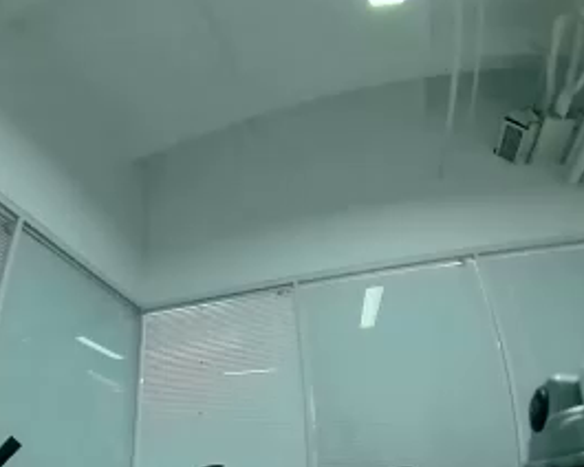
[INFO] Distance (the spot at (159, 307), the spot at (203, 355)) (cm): 52
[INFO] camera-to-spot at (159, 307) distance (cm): 224
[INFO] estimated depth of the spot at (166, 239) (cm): 255
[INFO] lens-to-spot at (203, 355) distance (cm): 202
